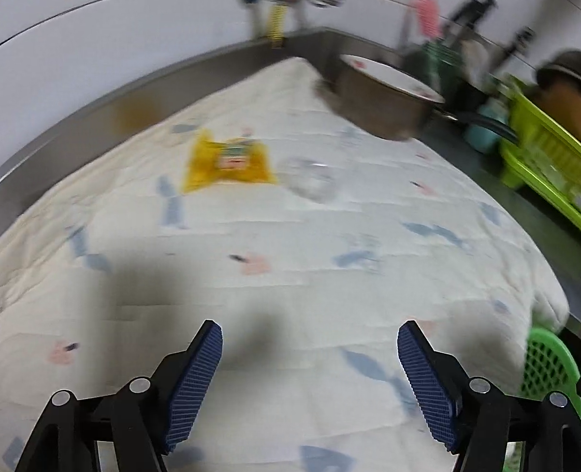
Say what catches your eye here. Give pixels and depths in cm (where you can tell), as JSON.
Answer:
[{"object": "clear cup", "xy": [312, 180]}, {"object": "yellow wrapper", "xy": [225, 164], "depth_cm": 29.8}]

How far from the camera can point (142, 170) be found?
1.023ft

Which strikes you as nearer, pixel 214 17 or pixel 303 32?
pixel 214 17

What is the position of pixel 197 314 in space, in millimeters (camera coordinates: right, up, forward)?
(-80, -66, 238)

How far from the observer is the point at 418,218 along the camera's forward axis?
34.8 centimetres

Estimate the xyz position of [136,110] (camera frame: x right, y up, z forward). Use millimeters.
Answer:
(-169, 136, 272)

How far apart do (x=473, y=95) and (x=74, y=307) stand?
2.560 ft

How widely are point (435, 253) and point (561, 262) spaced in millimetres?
320

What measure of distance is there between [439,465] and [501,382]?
0.371 feet

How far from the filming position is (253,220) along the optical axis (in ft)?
1.01

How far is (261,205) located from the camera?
0.32 metres

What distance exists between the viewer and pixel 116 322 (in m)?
0.22

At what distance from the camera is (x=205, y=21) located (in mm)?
297

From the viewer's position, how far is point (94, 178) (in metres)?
0.26

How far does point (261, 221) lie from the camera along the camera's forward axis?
311 mm

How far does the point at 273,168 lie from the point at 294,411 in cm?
27.6

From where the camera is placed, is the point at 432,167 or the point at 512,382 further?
the point at 432,167

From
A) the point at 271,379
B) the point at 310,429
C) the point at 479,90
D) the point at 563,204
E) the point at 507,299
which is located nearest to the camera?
the point at 310,429
